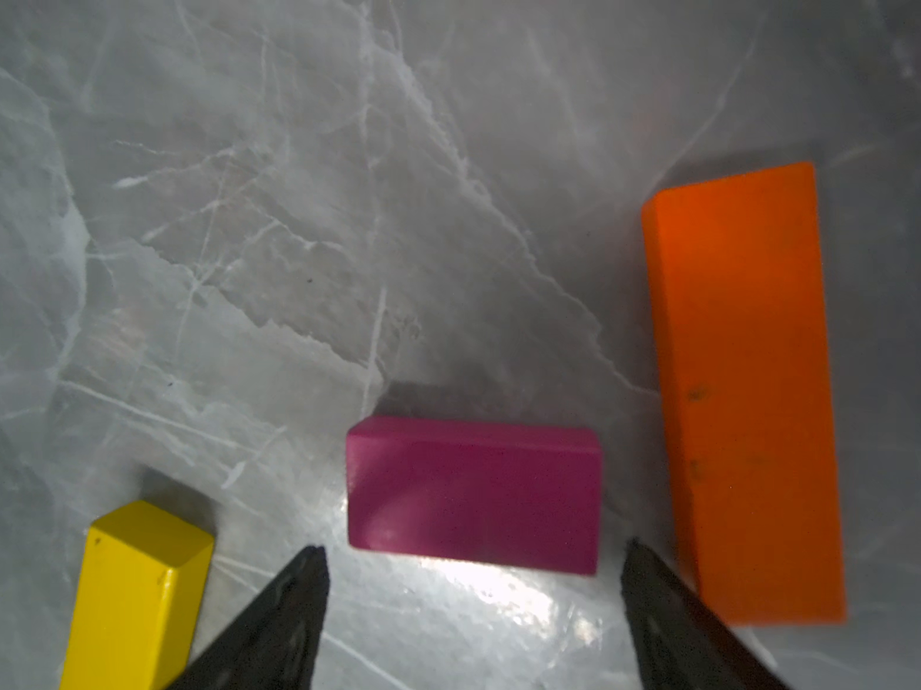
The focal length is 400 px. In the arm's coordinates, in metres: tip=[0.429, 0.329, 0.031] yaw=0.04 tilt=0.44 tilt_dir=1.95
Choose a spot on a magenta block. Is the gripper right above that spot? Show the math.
Magenta block: at (472, 494)
Spot straight below the gripper: (460, 570)
Offset right in the image ~ 0.003 m
Offset up in the image ~ 0.018 m
Image right, in the arm's axes = (cos(yaw), sin(yaw)) = (cos(0.04), sin(0.04)) = (0.999, 0.040)
Image up, in the arm's axes = (-sin(yaw), cos(yaw)) = (-0.040, 0.999)
Move = offset right * image right + offset up * image up = 0.003 * (0.999, 0.040) + 0.018 * (-0.040, 0.999) = (0.002, 0.018) m
New position = tip + move = (0.429, 0.329) + (0.002, 0.018) = (0.431, 0.347) m
Length of the move = sqrt(0.002**2 + 0.018**2) = 0.018 m
Lined up (within 0.02 m)? 0.018 < 0.02, so yes
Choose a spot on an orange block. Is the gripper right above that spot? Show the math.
Orange block: at (745, 391)
Spot straight below the gripper: (460, 570)
Offset right in the image ~ 0.060 m
Offset up in the image ~ 0.043 m
Image right, in the arm's axes = (cos(yaw), sin(yaw)) = (cos(0.04), sin(0.04)) = (0.999, 0.040)
Image up, in the arm's axes = (-sin(yaw), cos(yaw)) = (-0.040, 0.999)
Move = offset right * image right + offset up * image up = 0.060 * (0.999, 0.040) + 0.043 * (-0.040, 0.999) = (0.058, 0.045) m
New position = tip + move = (0.429, 0.329) + (0.058, 0.045) = (0.487, 0.374) m
Length of the move = sqrt(0.058**2 + 0.045**2) = 0.073 m
Lined up (within 0.02 m)? 0.073 >= 0.02, so no
